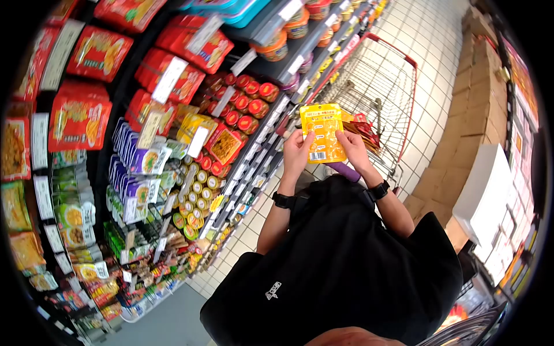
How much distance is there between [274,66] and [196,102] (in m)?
0.401

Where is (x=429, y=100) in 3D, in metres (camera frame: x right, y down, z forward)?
(1.676, -0.781, 1.248)

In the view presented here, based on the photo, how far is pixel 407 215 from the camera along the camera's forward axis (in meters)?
0.380

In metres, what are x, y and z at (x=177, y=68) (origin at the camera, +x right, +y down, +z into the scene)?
(-0.202, -0.218, 0.286)

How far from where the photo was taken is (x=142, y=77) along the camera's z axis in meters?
0.363

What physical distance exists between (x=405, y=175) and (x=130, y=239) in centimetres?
203.3

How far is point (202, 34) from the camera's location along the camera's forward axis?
0.267 m

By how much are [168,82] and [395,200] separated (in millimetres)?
624

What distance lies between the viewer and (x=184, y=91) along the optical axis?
0.456 metres

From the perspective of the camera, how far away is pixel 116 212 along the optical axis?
18.04 inches

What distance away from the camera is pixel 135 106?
0.370 meters

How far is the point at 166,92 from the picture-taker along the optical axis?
30.2 cm

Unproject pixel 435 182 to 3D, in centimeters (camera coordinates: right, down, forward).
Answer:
(147.3, 9.3, 111.6)

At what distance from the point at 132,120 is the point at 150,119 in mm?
143

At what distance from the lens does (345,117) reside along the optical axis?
98.9 centimetres

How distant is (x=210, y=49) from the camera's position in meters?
0.379

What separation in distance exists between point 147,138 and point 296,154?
380mm

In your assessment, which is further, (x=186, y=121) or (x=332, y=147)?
(x=186, y=121)

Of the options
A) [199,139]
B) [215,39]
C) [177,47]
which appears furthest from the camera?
[199,139]

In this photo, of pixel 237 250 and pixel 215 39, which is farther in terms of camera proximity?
pixel 237 250

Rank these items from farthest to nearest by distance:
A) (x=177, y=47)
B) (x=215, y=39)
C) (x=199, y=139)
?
(x=199, y=139) → (x=215, y=39) → (x=177, y=47)

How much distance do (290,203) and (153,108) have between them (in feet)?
1.624

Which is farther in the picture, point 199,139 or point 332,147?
point 199,139
